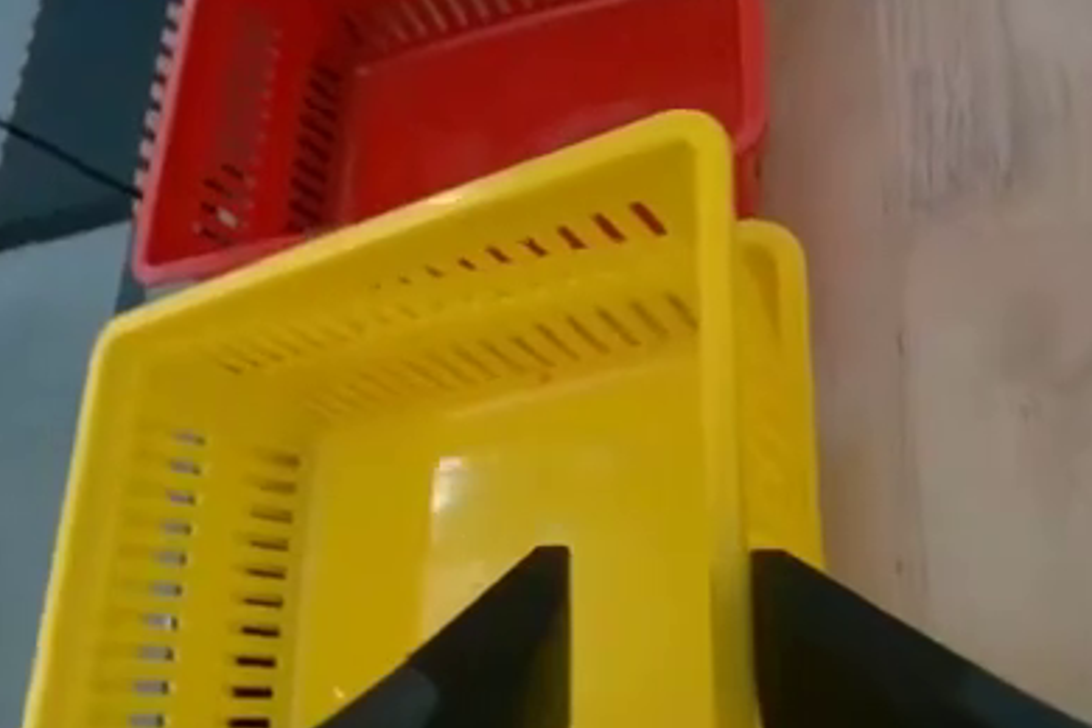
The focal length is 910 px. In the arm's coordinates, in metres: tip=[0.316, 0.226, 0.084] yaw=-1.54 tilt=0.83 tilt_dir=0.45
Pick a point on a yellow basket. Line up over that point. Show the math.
Yellow basket: at (435, 463)
Where the gripper would land: (806, 682)
Error right in the image ≈ -0.081 m
Error up in the image ≈ 0.056 m
Image right, in the arm's axes = (cos(yaw), sin(yaw)) = (cos(-1.54), sin(-1.54)) = (0.031, -1.000)
Image up, in the arm's axes = (-sin(yaw), cos(yaw)) = (1.000, 0.031)
Move = error right * image right + error up * image up = -0.081 * (0.031, -1.000) + 0.056 * (1.000, 0.031) = (0.053, 0.083) m
Goal = tip + move = (0.316, 0.226) + (0.053, 0.083) = (0.369, 0.309) m
Distance to move = sqrt(0.053^2 + 0.083^2) = 0.098 m
Lined up before the move (within 0.02 m)? 0.098 >= 0.02, so no
